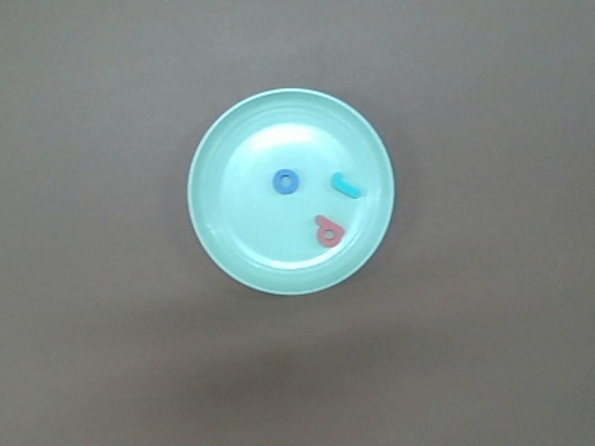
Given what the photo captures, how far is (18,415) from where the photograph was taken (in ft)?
1.94

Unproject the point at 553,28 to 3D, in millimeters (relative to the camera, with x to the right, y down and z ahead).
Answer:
(244, -184, 576)

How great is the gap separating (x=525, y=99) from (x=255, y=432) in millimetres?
441

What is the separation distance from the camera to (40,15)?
0.55 meters

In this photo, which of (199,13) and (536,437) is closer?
(199,13)

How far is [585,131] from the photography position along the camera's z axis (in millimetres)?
588

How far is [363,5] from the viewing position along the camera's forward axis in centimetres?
56.5

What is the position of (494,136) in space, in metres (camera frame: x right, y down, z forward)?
(0.194, -0.085, 0.585)

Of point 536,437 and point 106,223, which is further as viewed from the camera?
point 536,437

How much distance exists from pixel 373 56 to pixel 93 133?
0.28 meters

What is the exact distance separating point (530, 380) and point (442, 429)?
10.9cm

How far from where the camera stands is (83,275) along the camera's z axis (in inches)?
22.81

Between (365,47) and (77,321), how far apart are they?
0.40m

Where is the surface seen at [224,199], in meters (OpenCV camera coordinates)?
(-0.073, -0.023, 0.574)

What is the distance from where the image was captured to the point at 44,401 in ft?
1.94

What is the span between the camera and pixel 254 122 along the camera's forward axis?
565 millimetres

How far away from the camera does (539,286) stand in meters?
0.60

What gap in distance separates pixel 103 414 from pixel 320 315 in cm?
26.0

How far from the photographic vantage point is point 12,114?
1.833ft

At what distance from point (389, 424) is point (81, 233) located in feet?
1.27
